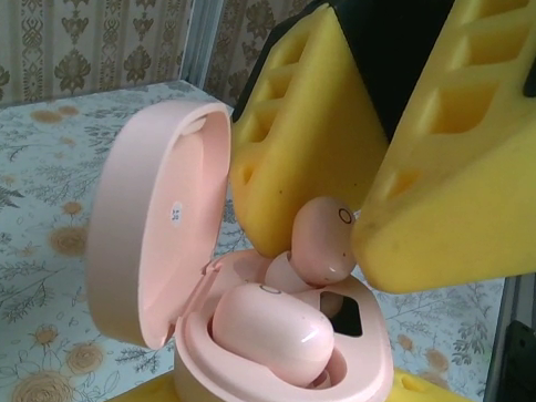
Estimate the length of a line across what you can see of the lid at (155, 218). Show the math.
Real span ≈ 4.0 cm
Edges: (125, 340), (185, 101)
Span in pixels = √((185 − 125)² + (340 − 101)²) = 246 px
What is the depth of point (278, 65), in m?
0.117
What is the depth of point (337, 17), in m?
0.110
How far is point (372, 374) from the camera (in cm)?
7.1
